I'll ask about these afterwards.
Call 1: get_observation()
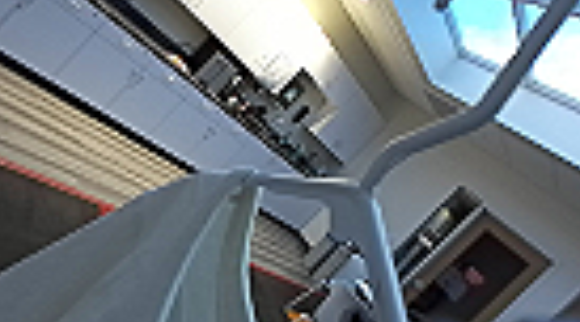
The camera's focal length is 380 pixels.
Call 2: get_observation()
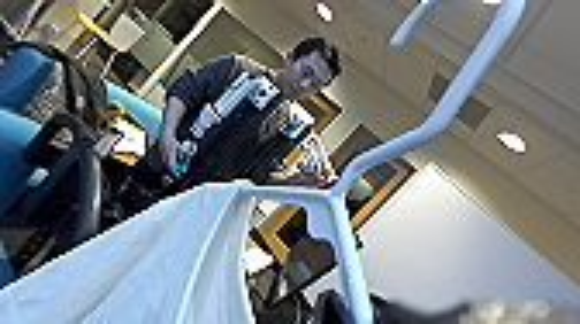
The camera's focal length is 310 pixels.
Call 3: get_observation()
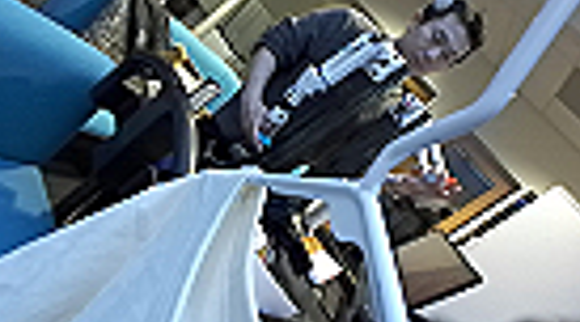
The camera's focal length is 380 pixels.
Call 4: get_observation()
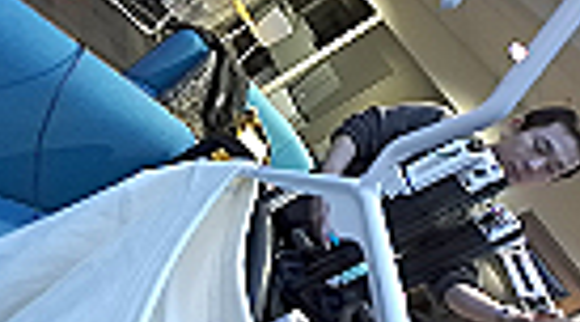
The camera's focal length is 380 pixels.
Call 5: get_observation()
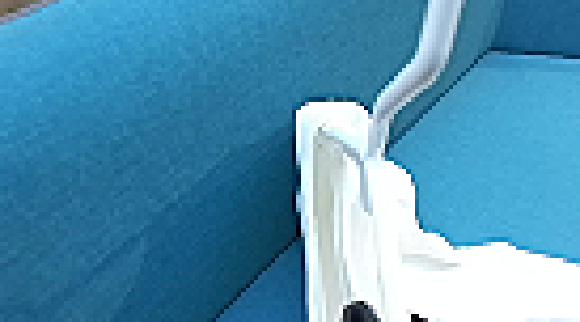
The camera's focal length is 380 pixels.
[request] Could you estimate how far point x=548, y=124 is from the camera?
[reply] ~61 centimeters.
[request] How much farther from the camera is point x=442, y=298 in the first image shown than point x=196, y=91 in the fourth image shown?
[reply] 295 centimeters.
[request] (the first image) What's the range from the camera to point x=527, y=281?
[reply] ~427 centimeters.
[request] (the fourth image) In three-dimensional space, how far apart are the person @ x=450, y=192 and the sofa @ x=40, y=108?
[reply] ~83 centimeters.
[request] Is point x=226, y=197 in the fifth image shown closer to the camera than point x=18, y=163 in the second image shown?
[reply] Yes.
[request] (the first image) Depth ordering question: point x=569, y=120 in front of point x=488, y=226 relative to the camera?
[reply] Yes.
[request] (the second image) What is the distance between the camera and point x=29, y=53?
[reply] ~145 centimeters.
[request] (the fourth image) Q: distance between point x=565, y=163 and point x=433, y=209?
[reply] ~33 centimeters.
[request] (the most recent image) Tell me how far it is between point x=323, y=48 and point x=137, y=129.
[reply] ~21 centimeters.
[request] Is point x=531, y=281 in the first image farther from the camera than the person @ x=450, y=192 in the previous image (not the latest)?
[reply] Yes.
